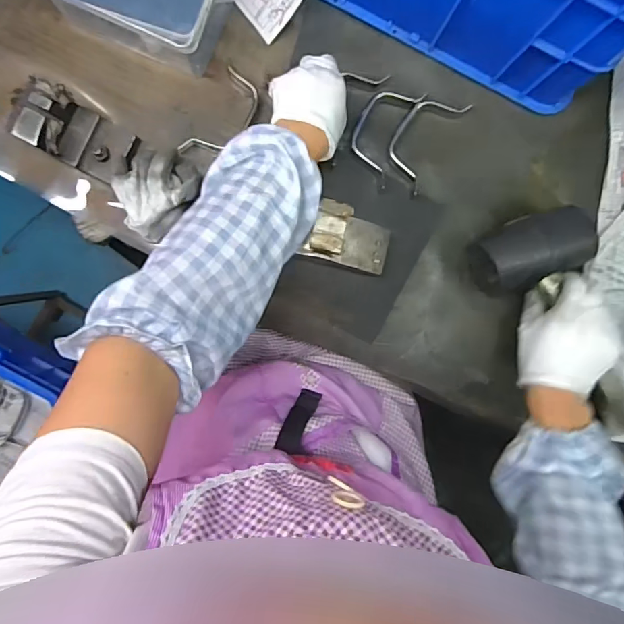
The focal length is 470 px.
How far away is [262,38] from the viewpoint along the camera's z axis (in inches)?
21.22

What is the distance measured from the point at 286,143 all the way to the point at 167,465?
34.4 centimetres

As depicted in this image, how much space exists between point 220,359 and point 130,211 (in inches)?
8.08

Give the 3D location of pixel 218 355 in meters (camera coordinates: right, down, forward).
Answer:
(-0.072, 0.033, 0.367)

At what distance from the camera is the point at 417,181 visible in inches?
21.72

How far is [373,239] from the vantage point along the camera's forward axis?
0.500 m

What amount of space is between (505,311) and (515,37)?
0.985 feet

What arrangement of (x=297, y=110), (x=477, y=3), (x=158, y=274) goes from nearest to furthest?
(x=158, y=274)
(x=297, y=110)
(x=477, y=3)

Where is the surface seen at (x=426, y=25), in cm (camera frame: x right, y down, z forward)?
(12.9, -32.3, 53.1)

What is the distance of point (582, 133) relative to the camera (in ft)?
1.856

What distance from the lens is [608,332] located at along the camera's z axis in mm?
461

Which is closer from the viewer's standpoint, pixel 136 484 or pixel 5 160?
pixel 136 484

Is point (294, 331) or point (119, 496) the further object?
point (294, 331)

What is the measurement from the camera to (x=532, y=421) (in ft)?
1.534

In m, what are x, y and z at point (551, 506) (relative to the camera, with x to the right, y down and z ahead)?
(0.220, 0.179, 0.447)

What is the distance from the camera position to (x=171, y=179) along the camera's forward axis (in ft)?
1.588

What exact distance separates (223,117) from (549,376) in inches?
17.35

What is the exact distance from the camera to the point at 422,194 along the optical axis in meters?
0.557

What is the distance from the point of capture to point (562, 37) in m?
0.438

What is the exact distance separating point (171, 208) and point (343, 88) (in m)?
0.213

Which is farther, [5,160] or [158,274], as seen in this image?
[5,160]

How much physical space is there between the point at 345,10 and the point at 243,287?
37.2cm

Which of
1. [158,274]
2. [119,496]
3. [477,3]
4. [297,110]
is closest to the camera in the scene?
[119,496]
